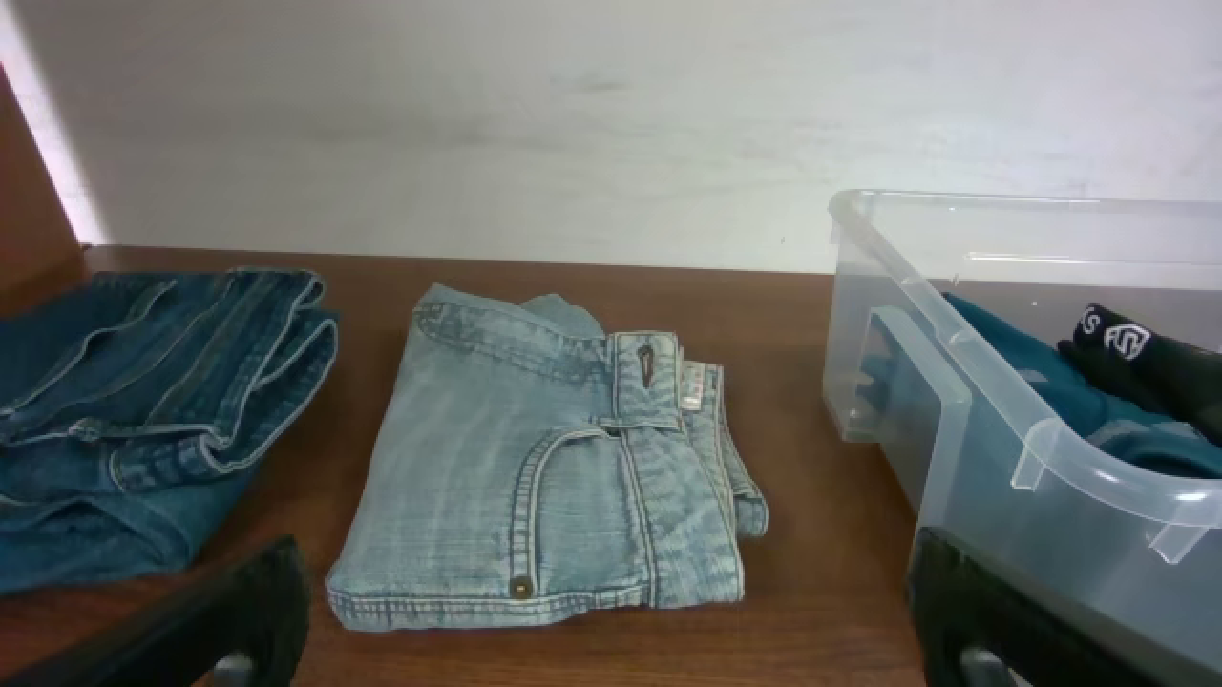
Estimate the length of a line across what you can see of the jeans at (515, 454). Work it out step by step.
Physical size ≈ 19.4 cm
Opposite edges: (372, 460), (733, 447)
Size in pixels = √((733 - 372)² + (460 - 447)²) = 361 px
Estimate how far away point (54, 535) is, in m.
0.28
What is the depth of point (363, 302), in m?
0.55
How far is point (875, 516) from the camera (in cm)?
34.0
